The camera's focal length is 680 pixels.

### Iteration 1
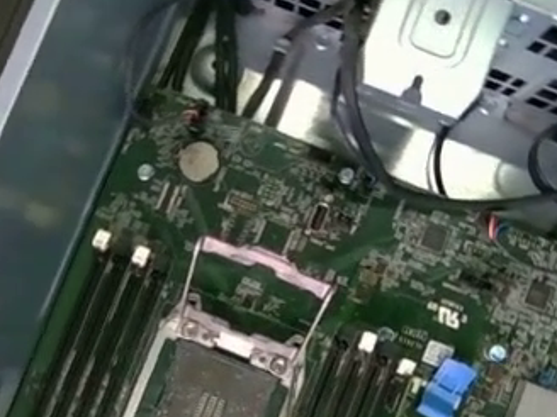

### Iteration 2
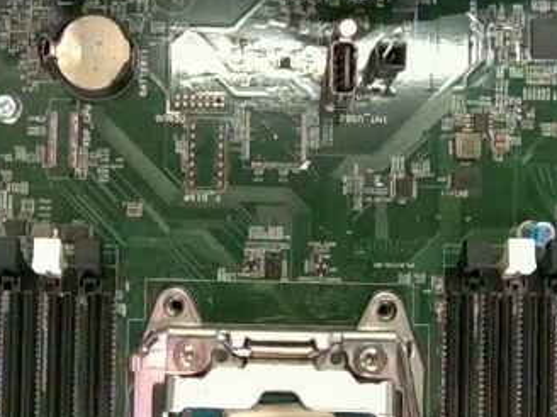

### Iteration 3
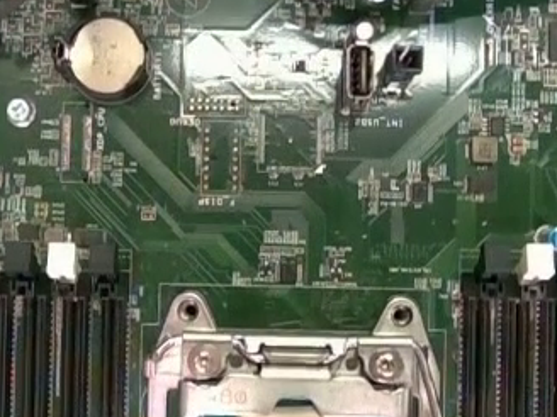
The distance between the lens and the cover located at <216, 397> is 0.167m.
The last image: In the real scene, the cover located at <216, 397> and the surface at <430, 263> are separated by 0.066m, point to point.
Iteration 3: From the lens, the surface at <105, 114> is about 0.180m away.
